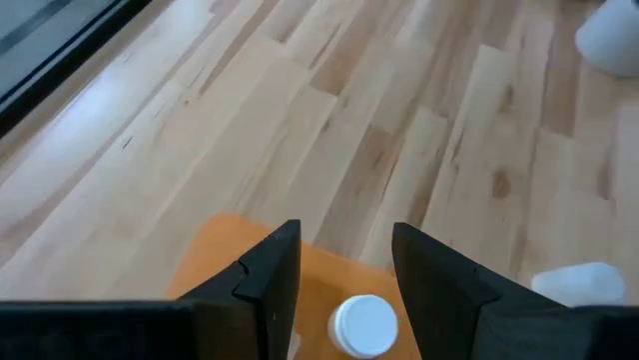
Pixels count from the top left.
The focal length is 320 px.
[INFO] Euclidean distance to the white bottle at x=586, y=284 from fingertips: 9.4 inches
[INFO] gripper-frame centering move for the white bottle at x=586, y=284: right by 7.5 inches, down by 3.9 inches
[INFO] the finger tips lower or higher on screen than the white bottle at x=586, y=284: higher
